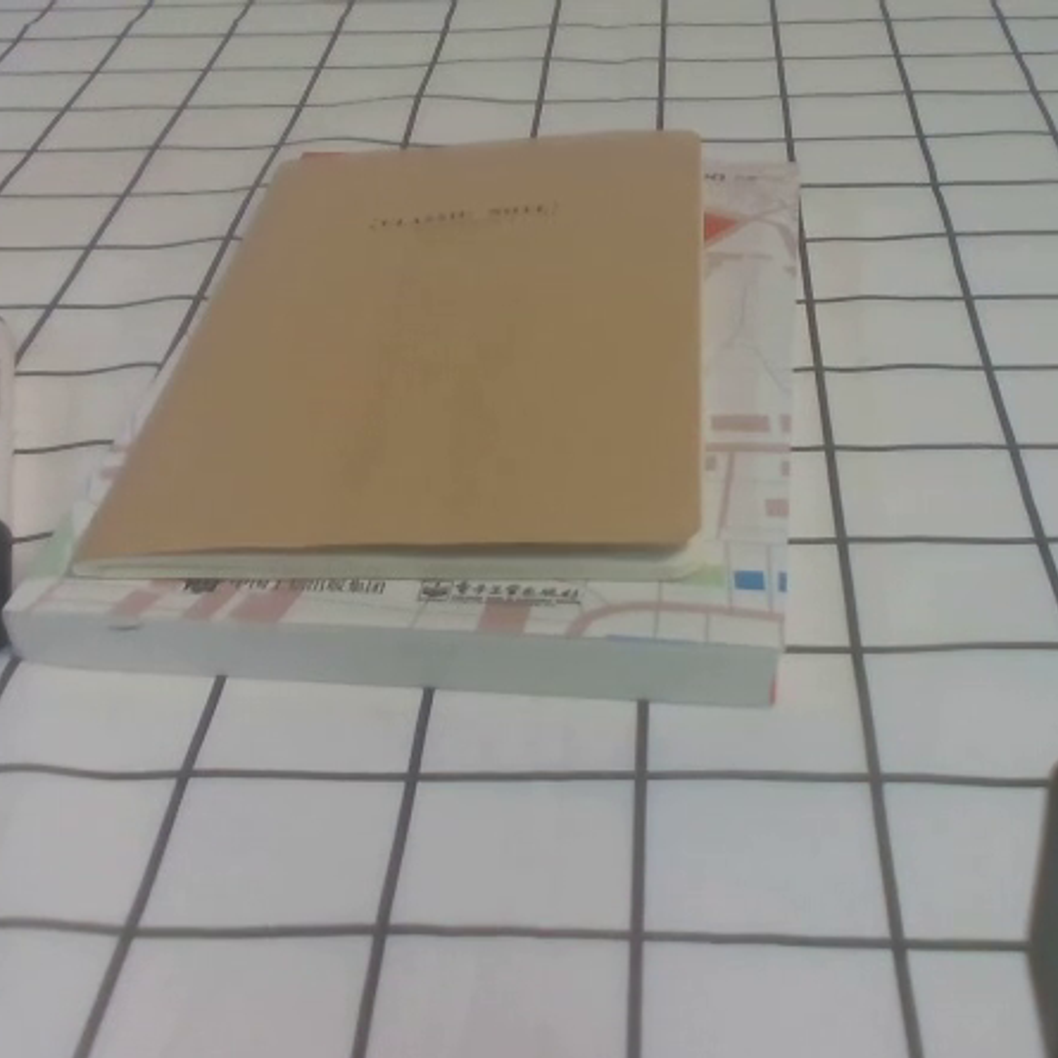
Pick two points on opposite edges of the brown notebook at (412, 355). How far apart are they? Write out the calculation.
True size ≈ 14.0 cm
Endpoints: (184, 355), (700, 355)
Size in pixels = 700 - 184 = 516 px
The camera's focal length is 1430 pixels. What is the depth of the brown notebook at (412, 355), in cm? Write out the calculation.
Depth = focal length * true size / size in pixels = 1430 * 14.0 / 516 = 38.8 cm
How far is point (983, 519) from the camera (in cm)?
35.9
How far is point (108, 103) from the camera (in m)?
0.59
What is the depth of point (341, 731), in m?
0.31
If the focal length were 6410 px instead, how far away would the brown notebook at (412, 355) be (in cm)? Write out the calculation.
Depth = focal length * true size / size in pixels = 6410 * 14.0 / 516 = 173.9 cm
